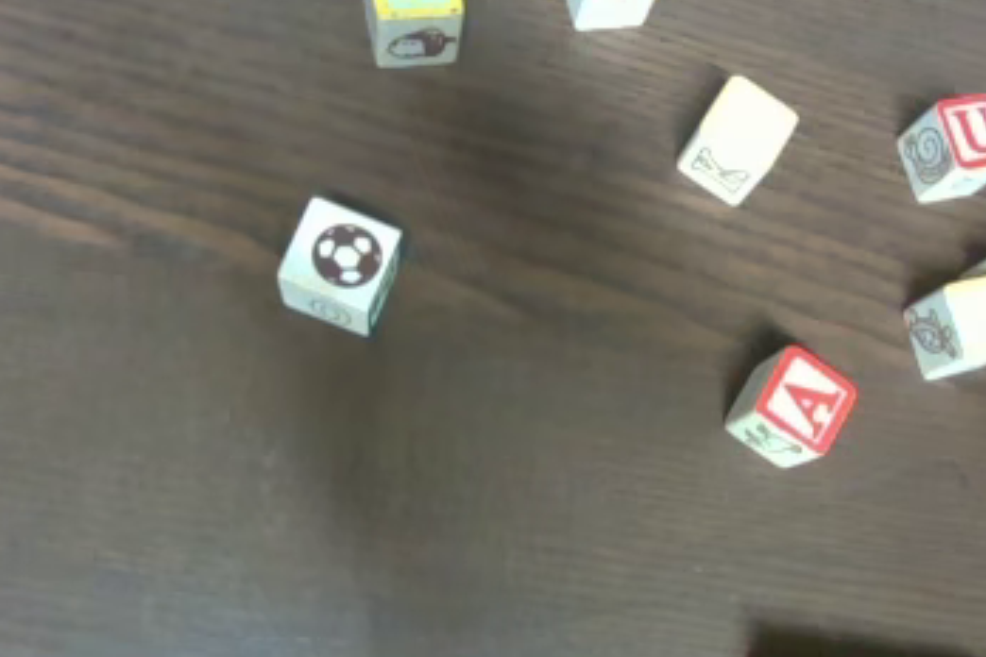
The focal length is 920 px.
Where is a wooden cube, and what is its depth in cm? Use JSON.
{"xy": [338, 270], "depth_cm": 28.8}
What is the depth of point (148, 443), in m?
0.29
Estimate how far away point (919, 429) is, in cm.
36.1
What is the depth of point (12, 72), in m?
0.31
